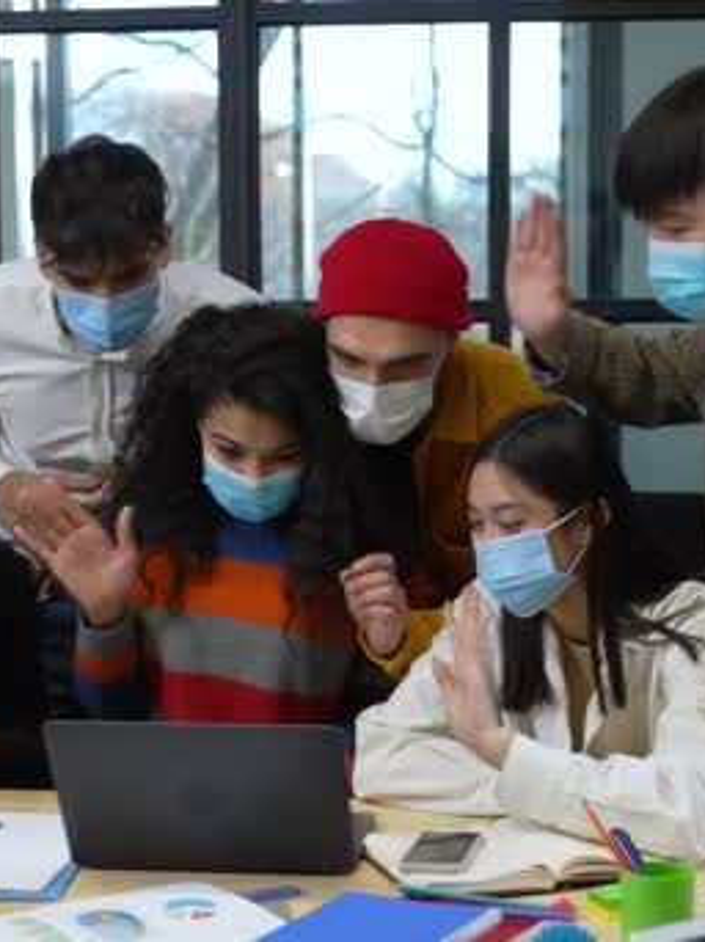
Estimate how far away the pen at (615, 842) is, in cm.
175.3
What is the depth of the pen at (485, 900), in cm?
163.6
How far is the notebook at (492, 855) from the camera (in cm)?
175.7
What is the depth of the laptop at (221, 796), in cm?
171.9
